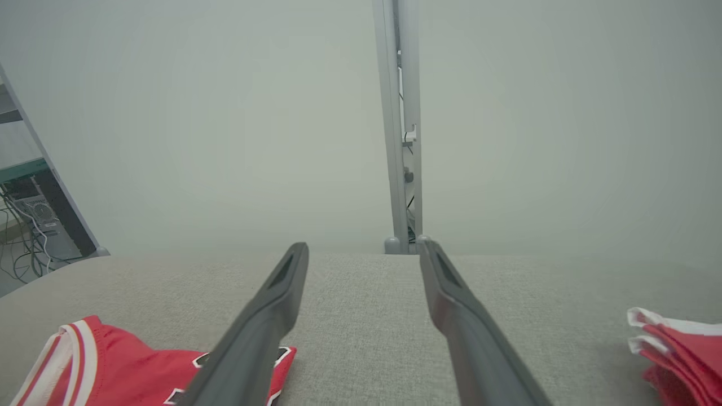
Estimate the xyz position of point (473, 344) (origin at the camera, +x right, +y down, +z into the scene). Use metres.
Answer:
(0.027, 0.029, 0.066)

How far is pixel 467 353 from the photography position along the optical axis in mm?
66

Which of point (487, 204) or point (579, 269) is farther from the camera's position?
point (487, 204)

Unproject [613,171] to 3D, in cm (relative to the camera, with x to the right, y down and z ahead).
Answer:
(49.4, -10.4, 52.5)

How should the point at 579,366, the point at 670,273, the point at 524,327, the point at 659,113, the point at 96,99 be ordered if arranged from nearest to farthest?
the point at 579,366
the point at 524,327
the point at 670,273
the point at 659,113
the point at 96,99

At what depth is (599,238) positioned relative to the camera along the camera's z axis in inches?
23.03

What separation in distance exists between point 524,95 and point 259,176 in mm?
595

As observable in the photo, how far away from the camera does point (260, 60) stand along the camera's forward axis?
1.885 feet

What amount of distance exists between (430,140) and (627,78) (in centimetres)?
34.8

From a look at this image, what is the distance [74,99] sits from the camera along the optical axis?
675 mm

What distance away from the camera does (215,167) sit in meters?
0.696

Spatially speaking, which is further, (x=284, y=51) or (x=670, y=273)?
(x=284, y=51)

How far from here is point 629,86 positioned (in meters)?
0.462

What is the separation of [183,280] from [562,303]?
1.546 feet

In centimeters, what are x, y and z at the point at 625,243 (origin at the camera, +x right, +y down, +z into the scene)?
(57.0, 4.1, 57.8)

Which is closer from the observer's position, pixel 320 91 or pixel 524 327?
pixel 524 327

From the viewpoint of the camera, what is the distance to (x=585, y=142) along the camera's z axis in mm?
516

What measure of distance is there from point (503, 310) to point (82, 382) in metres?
0.362

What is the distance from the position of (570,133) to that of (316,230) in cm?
58.3

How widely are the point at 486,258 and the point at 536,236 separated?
0.335 metres

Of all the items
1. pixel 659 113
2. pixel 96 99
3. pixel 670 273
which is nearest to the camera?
pixel 670 273

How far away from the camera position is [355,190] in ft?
2.150

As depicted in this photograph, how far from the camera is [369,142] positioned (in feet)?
1.986
